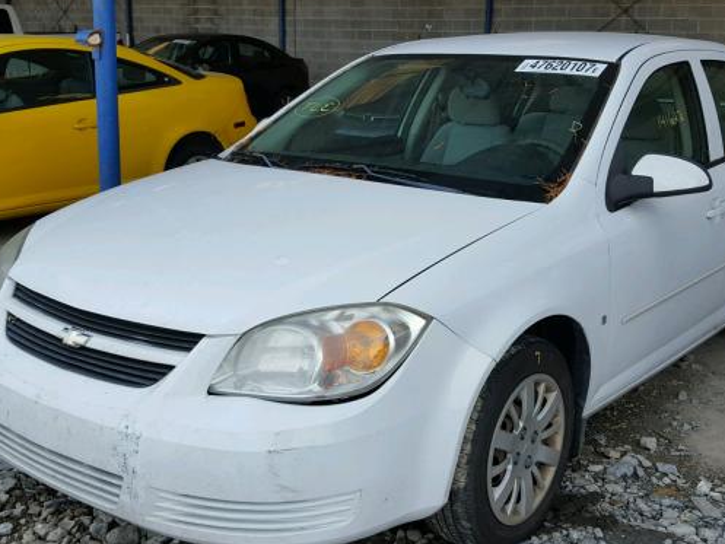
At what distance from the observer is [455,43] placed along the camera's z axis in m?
4.22

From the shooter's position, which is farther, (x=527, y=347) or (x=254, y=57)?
(x=254, y=57)

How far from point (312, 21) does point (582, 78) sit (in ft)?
45.6

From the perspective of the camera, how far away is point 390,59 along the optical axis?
428cm

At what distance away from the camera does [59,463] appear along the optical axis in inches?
106

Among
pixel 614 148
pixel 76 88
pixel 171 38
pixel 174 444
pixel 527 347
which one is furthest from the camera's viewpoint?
pixel 171 38

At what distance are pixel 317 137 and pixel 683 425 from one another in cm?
196

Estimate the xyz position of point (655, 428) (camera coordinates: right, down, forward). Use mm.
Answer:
(1232, 656, 4096)

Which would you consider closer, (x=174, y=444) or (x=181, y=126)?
(x=174, y=444)

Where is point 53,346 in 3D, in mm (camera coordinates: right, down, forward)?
(-865, 208, 2751)

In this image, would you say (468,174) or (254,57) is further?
(254,57)

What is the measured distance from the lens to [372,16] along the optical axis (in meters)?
16.1

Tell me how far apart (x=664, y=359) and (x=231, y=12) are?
15.8 metres

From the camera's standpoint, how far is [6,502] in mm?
3328

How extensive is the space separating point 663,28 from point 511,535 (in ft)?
37.0

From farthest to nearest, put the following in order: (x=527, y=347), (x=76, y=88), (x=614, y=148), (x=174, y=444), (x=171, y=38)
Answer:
(x=171, y=38) > (x=76, y=88) > (x=614, y=148) > (x=527, y=347) > (x=174, y=444)

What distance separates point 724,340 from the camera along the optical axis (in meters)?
5.20

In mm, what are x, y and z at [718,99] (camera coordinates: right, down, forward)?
(1525, -737, 4201)

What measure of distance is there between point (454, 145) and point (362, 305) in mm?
1282

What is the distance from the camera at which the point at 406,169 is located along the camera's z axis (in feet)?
11.7

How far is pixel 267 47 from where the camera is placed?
14463 mm

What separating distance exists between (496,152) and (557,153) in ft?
0.78

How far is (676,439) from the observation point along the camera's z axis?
3.98m
